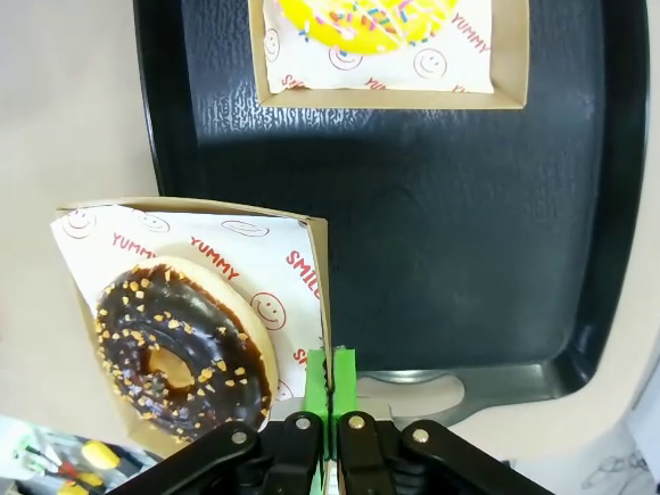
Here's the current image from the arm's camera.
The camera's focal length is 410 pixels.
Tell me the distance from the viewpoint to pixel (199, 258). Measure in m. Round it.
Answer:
~0.14 m
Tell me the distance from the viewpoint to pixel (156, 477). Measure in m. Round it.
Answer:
~0.08 m
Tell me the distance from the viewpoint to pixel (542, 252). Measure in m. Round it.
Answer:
~0.24 m
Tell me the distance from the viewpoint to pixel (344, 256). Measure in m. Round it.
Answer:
~0.25 m
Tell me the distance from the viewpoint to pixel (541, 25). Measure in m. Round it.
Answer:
~0.19 m
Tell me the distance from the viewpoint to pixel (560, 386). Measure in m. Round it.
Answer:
~0.26 m
